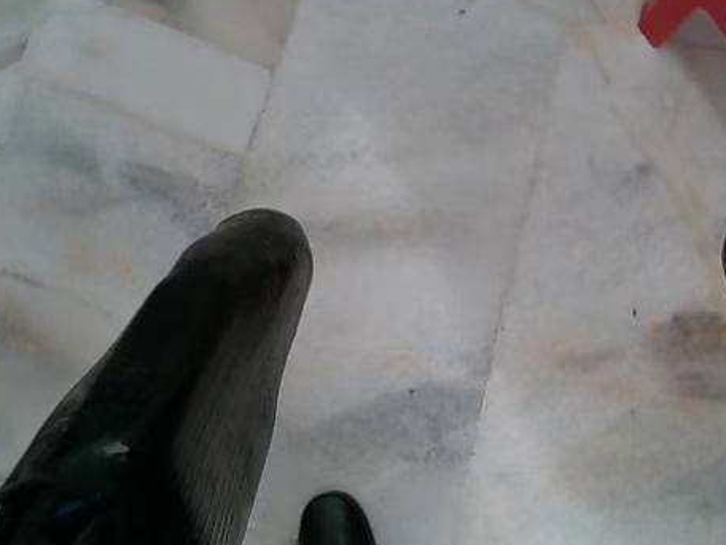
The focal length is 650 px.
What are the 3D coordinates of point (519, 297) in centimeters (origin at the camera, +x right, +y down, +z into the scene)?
(16.2, 2.6, 66.6)

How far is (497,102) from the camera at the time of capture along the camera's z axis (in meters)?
0.711

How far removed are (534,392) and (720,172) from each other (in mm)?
322

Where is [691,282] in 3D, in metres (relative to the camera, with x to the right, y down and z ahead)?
(0.344, 0.011, 0.660)

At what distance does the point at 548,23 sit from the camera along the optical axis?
0.732 m

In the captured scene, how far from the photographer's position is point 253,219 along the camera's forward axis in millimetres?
110

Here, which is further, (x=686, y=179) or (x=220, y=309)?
(x=686, y=179)

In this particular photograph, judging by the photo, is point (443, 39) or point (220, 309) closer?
point (220, 309)

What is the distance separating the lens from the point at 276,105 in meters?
0.723

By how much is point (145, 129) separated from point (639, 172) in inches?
21.35

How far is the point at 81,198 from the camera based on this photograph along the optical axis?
2.351 feet

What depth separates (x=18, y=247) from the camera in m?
0.709

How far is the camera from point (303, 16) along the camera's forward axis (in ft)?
2.443

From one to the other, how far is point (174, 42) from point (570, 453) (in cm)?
61.6

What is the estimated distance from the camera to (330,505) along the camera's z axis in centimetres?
62.0

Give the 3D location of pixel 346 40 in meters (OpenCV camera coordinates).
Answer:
(-0.019, -0.263, 0.735)

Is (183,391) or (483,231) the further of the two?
(483,231)

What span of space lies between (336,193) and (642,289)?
1.105 feet

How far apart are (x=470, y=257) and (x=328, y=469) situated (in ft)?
0.839

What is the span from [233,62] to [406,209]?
0.850 ft

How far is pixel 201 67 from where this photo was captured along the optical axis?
29.08 inches
